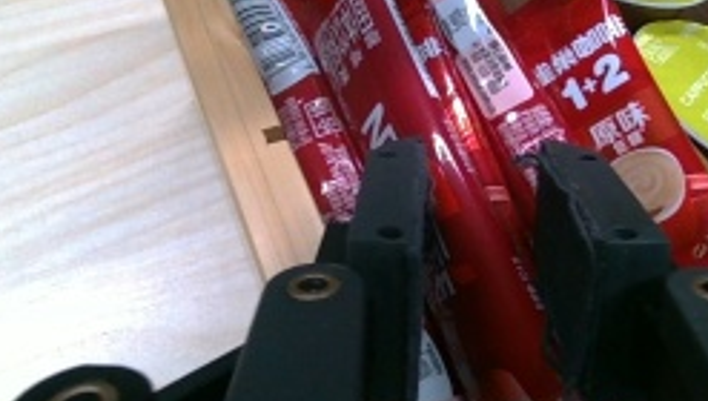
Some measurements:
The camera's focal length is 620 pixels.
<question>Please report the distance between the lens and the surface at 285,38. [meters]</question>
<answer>About 0.14 m from the camera.</answer>
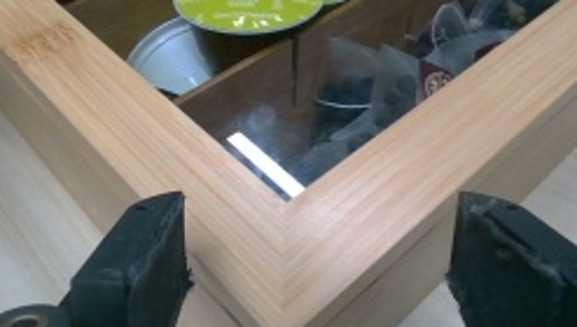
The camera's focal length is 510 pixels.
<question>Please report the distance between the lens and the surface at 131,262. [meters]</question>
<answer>About 0.07 m from the camera.</answer>
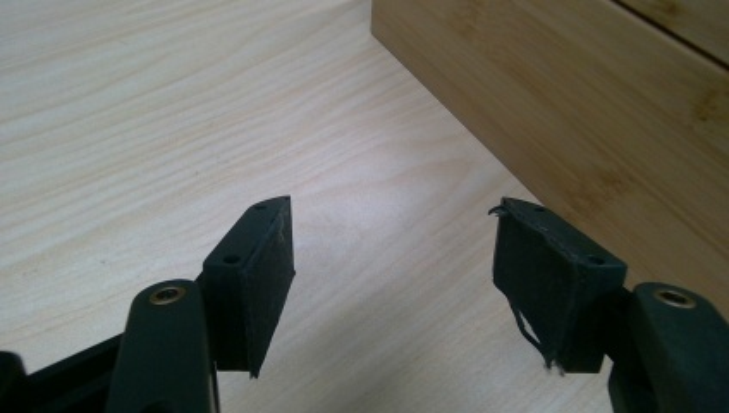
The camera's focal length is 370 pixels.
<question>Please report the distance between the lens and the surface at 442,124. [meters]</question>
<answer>About 0.17 m from the camera.</answer>
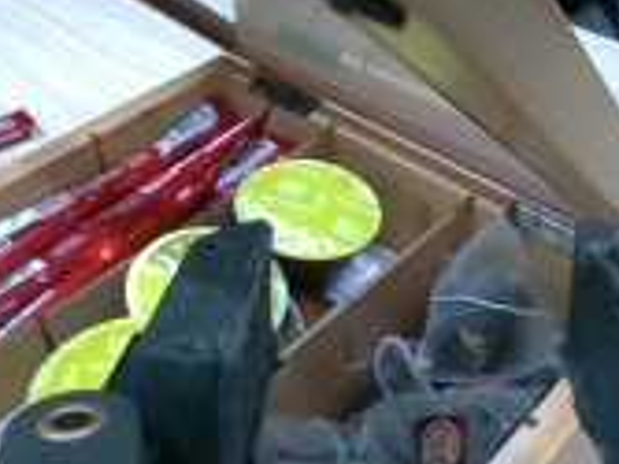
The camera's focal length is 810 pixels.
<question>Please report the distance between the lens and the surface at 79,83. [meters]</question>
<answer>About 0.50 m from the camera.</answer>
